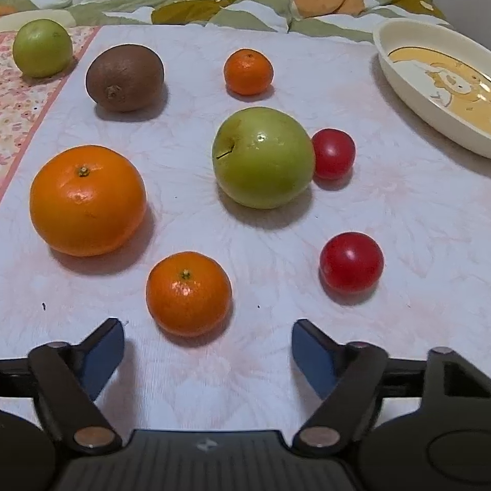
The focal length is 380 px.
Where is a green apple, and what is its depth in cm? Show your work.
Pixel: (261, 149)
Edge pixels: (212, 157), (314, 157)
Apparent span = 314 - 212 = 102 px
True span ~ 5.3 cm
Depth = focal length * true span / apparent span = 380 * 5.3 / 102 = 19.7 cm
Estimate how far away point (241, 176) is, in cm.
18.8
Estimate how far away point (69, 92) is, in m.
0.28
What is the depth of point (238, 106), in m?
0.27
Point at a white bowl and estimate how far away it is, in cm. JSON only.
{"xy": [398, 33], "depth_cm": 30.9}
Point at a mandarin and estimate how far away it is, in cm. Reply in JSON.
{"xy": [87, 196], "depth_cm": 16.8}
